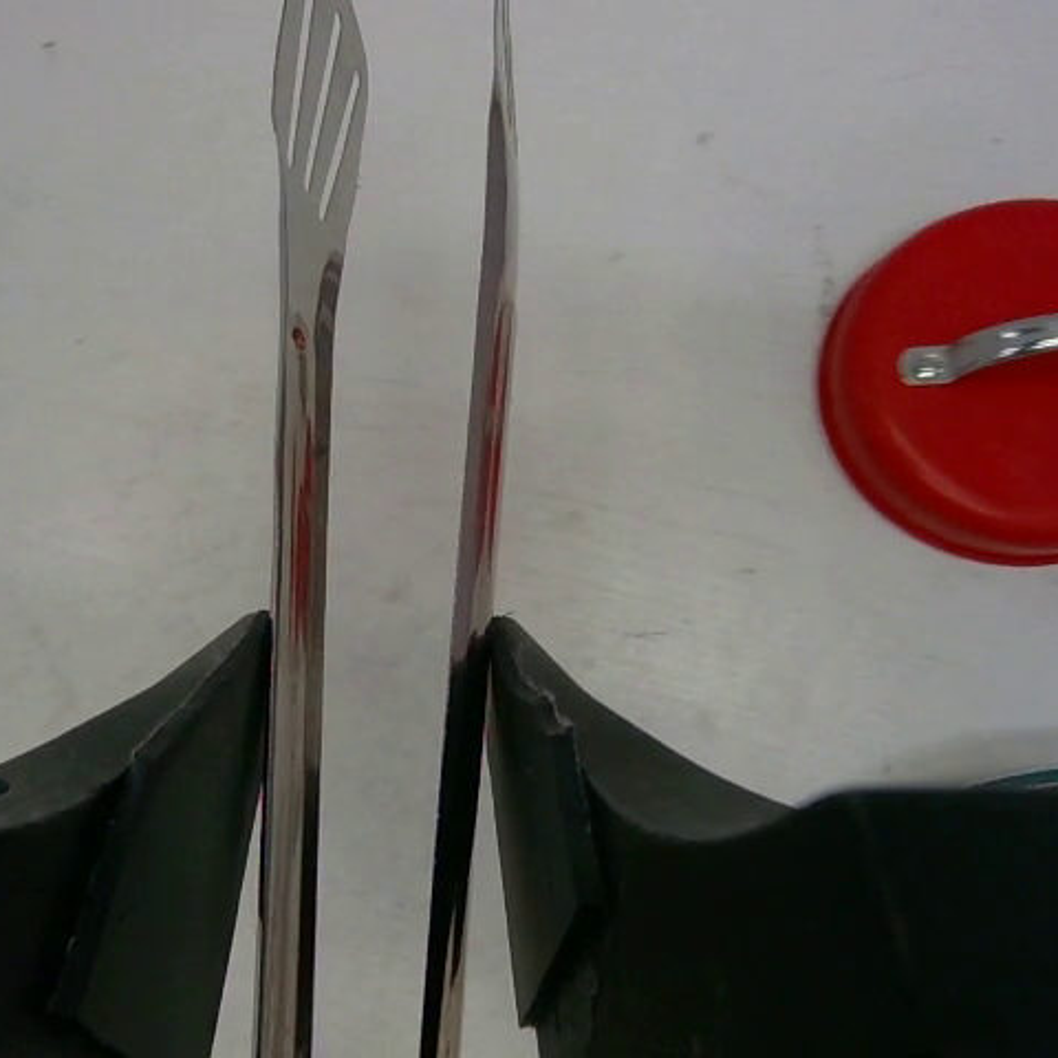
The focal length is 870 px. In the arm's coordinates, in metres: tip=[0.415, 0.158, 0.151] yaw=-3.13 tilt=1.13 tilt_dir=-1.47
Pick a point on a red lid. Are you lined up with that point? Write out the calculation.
Red lid: at (995, 463)
Spot straight below the gripper: (474, 687)
Offset right in the image ≈ 0.151 m
Offset up in the image ≈ 0.059 m
Image right, in the arm's axes = (cos(yaw), sin(yaw)) = (cos(-3.13), sin(-3.13)) = (-1.000, -0.012)
Image up, in the arm's axes = (-sin(yaw), cos(yaw)) = (0.012, -1.000)
Move = offset right × image right + offset up × image up = 0.151 × (-1.000, -0.012) + 0.059 × (0.012, -1.000) = (-0.150, -0.061) m
Goal = tip + move = (0.415, 0.158) + (-0.150, -0.061) = (0.265, 0.097) m
Distance to move = √((-0.150)² + (-0.061)²) = 0.162 m
Lined up (within 0.02 m)? 0.162 ≥ 0.02, so no
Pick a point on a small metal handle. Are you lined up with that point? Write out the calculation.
Small metal handle: at (926, 364)
Spot straight below the gripper: (474, 687)
Offset right in the image ≈ 0.135 m
Offset up in the image ≈ 0.088 m
Image right, in the arm's axes = (cos(yaw), sin(yaw)) = (cos(-3.13), sin(-3.13)) = (-1.000, -0.012)
Image up, in the arm's axes = (-sin(yaw), cos(yaw)) = (0.012, -1.000)
Move = offset right × image right + offset up × image up = 0.135 × (-1.000, -0.012) + 0.088 × (0.012, -1.000) = (-0.134, -0.090) m
Goal = tip + move = (0.415, 0.158) + (-0.134, -0.090) = (0.281, 0.068) m
Distance to move = √((-0.134)² + (-0.090)²) = 0.161 m
Lined up (within 0.02 m)? 0.161 ≥ 0.02, so no
